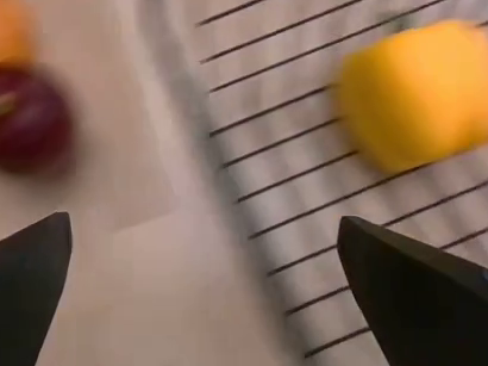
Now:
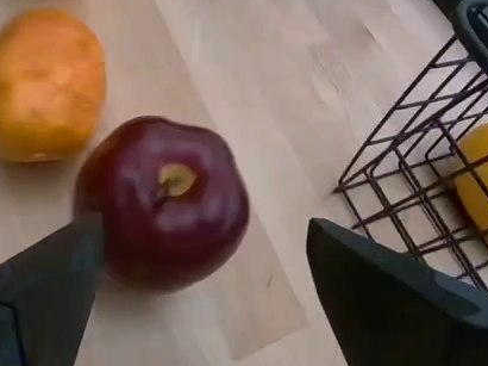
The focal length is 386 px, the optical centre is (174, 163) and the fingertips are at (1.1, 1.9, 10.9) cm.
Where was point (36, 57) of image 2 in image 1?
out of view
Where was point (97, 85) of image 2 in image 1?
[9, 38]
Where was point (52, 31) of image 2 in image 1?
out of view
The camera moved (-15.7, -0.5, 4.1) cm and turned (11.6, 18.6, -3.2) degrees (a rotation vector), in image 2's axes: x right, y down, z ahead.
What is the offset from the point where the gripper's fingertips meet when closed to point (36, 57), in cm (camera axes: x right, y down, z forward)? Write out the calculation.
In image 1: out of view, so can't triangulate
Depth: about 17.4 cm
Right of the camera = (x - centre x) * depth / focal length = (36 - 174) * 17.4 / 386 = -6.2 cm
Down from the camera = (y - centre y) * depth / focal length = (57 - 163) * 17.4 / 386 = -4.8 cm
From the fingertips = (right, down, depth) - fingertips = (-6.2, -4.8, 17.4) - (1.1, 1.9, 10.9) = (-7.3, -6.7, 6.5) cm
Between the fingers? no
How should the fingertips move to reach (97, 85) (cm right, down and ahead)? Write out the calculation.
In image 1: (9, 38)
Lens distortion: small
Corrected for the turn = (9, 38) rotated by (-11.6, -18.6, 3.2) degrees = (-148, 89)
Parallax in x = -148 - 97 = -245 px
Pixels from centre = -148 - 174 = -322 px
Depth = (focal length * move right - pixels from centre * move ahead) / parallax = (386 * (-15.7) - (-322) * 4.1) / (-245) = (-6060.2 - (-1320.2)) / (-245) = -4740 / (-245) = 19.3 cm
Right of the camera = (x - centre x) * depth / focal length = (97 - 174) * 19.3 / 386 = -3.9 cm
Down from the camera = (y - centre y) * depth / focal length = (85 - 163) * 19.3 / 386 = -3.9 cm
From the fingertips = (right, down, depth) - fingertips = (-3.9, -3.9, 19.3) - (1.1, 1.9, 10.9) = (-5.0, -5.8, 8.4) cm
Between the fingers? no
